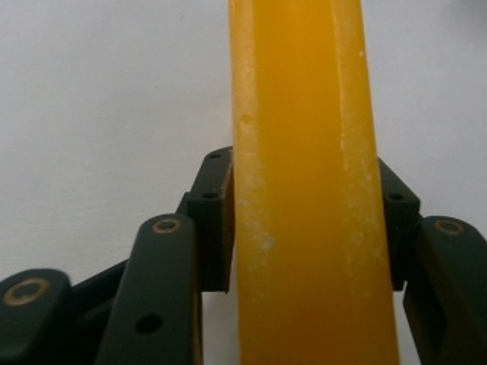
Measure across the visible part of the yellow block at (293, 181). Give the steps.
True size: about 3.2 cm
Edges: (236, 184), (377, 179)
Size in pixels = sqrt((377 - 236)^2 + (184 - 179)^2) = 141 px
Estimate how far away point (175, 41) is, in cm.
13.9
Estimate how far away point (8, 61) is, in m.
0.132
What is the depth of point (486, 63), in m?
0.147
